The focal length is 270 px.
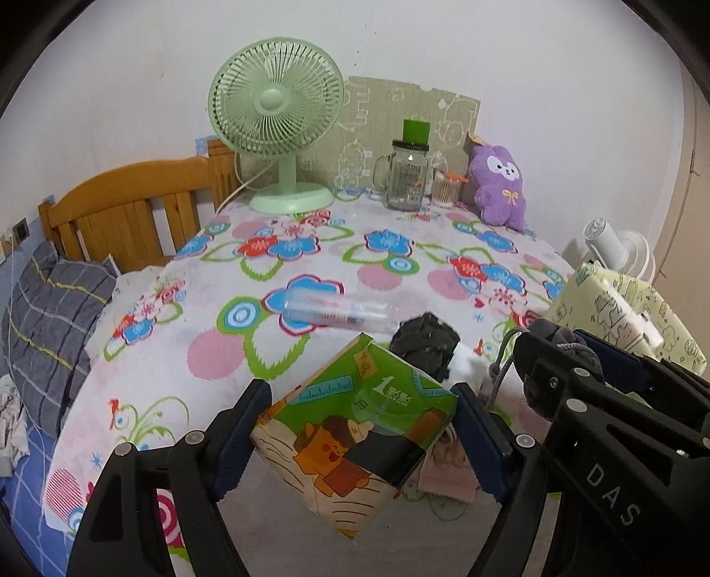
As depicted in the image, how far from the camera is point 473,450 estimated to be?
82 millimetres

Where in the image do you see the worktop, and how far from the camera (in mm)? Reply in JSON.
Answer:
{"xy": [310, 266], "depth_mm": 328}

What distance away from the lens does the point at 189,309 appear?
25.0cm

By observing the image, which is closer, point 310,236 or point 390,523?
point 390,523

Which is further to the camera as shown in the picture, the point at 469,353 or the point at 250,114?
the point at 250,114

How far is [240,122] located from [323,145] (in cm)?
26.3

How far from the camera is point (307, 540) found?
11.2cm

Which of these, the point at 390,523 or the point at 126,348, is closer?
the point at 390,523

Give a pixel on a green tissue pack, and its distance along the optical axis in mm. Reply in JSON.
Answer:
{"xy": [355, 439], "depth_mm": 91}

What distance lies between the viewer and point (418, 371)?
109 millimetres

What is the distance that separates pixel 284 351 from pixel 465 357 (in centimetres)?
14.6

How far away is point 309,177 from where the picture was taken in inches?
23.19

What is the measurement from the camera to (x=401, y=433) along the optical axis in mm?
91

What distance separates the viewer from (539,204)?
2.051 feet

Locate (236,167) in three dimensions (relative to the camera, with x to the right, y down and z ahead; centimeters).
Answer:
(-28.1, -33.0, 52.3)

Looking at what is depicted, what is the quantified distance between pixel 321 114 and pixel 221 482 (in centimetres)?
44.6

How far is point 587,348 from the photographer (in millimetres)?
96

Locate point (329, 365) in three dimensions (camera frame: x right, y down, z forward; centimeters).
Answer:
(-1.2, 2.3, 11.4)

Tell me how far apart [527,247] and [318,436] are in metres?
0.525
